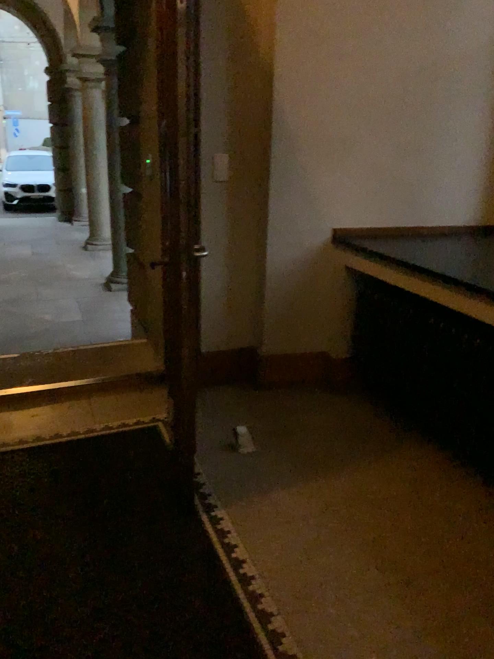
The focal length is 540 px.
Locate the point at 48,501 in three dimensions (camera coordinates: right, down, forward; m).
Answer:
(-0.80, 0.73, 2.20)

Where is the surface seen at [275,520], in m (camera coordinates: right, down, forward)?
(0.11, 0.77, 2.12)

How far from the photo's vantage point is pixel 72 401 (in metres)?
3.00

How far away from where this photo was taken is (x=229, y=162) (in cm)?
292

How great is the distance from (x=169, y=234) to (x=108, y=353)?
1940 millimetres

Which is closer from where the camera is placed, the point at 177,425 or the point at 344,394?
the point at 177,425

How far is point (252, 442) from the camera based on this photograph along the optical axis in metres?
2.67

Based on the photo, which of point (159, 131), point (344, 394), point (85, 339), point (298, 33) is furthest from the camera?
point (85, 339)

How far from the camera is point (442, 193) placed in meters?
3.13

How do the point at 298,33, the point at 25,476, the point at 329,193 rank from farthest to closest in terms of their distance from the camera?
1. the point at 329,193
2. the point at 298,33
3. the point at 25,476

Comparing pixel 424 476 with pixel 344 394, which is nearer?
pixel 424 476

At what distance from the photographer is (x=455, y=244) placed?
3.23 meters

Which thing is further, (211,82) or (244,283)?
(244,283)

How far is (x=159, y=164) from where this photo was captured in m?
1.75

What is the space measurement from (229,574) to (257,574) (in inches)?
3.8

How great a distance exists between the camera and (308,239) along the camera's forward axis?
304 centimetres

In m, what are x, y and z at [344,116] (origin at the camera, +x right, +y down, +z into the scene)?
(0.52, -1.08, 2.86)

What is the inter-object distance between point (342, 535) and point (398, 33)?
2.42 meters

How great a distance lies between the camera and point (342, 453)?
260 centimetres

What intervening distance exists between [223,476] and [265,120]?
72.3 inches

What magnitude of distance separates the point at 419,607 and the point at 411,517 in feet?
1.49

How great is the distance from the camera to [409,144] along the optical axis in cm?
298

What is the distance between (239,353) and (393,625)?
186 cm
